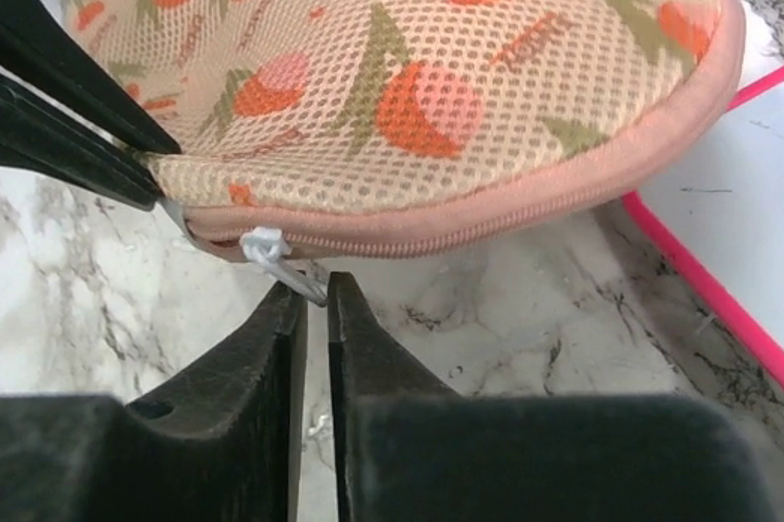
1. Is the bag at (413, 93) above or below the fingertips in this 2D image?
above
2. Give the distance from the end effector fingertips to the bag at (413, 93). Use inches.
1.9
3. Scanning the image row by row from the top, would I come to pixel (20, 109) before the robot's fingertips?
yes
